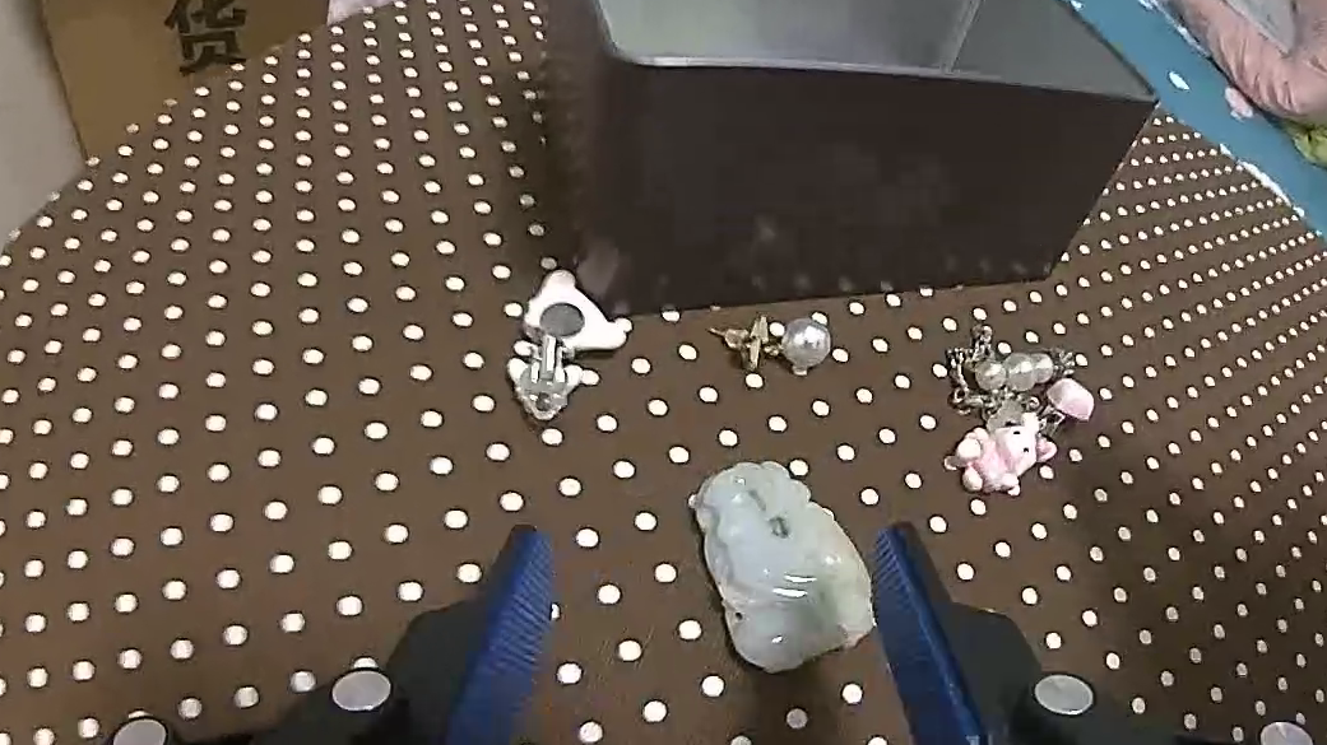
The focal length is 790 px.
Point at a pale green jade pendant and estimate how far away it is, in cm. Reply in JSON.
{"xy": [783, 566], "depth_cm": 13.6}
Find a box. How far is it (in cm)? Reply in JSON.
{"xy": [819, 129], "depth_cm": 15.5}
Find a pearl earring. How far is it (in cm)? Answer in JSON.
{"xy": [780, 343], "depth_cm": 18.3}
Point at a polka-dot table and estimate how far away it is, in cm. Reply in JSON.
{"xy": [207, 460], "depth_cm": 13.8}
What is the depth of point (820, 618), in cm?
13.3
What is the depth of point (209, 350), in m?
0.15
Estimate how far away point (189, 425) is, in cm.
14.1
